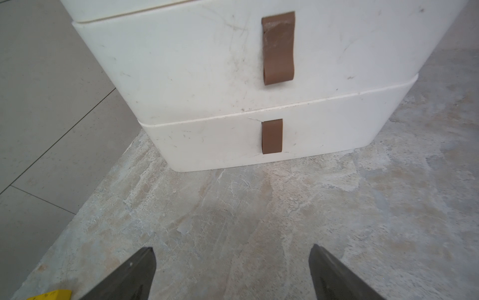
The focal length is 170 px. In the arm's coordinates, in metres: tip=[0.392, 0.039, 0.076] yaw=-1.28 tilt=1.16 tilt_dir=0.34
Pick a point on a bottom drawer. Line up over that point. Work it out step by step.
Bottom drawer: pixel (220, 145)
Going straight down, the gripper lands at: (242, 269)
Offset right in the image ≈ -0.016 m
Offset up in the image ≈ 0.100 m
Image right, in the arm's axes = (cos(yaw), sin(yaw)) = (cos(-1.28), sin(-1.28)) = (0.287, -0.958)
Image up, in the arm's axes = (-sin(yaw), cos(yaw)) = (0.958, 0.287)
Move = offset right × image right + offset up × image up = -0.016 × (0.287, -0.958) + 0.100 × (0.958, 0.287) = (0.091, 0.044) m
Goal = tip + move = (0.392, 0.039) + (0.091, 0.044) = (0.483, 0.083) m
Length of the move = √(0.091² + 0.044²) = 0.101 m
Already lined up (within 0.02 m)? 0.101 ≥ 0.02, so no
